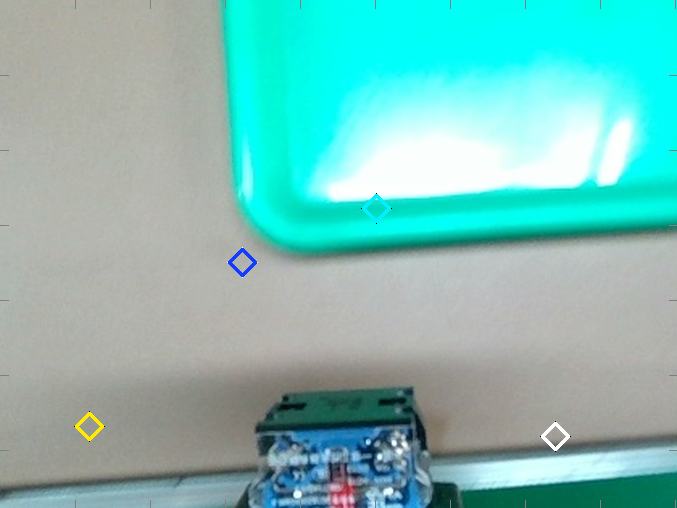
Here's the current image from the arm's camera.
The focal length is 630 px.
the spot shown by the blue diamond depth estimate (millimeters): 286
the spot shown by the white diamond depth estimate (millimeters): 268
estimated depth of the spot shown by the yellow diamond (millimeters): 290
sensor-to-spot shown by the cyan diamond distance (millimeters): 270
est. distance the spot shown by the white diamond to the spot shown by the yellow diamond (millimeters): 211
